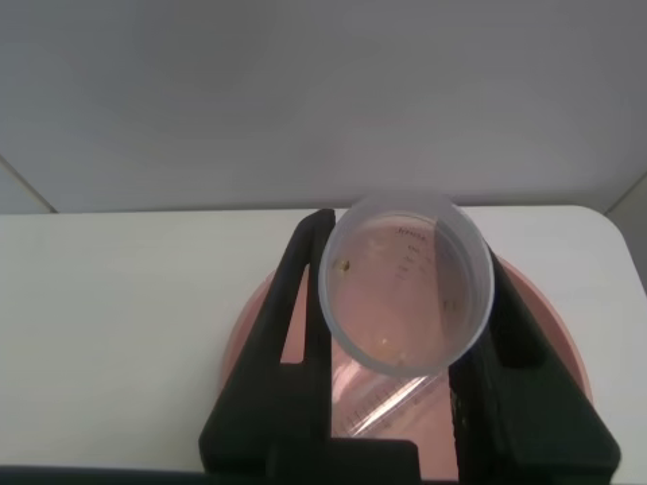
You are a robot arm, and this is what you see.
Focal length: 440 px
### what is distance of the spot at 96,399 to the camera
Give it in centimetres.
24.0 centimetres

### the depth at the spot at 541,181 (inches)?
11.3 inches

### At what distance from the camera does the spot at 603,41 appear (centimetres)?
19.6 centimetres

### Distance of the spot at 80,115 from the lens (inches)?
8.9 inches

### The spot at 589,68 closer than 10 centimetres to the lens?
no

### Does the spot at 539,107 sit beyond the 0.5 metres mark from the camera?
no

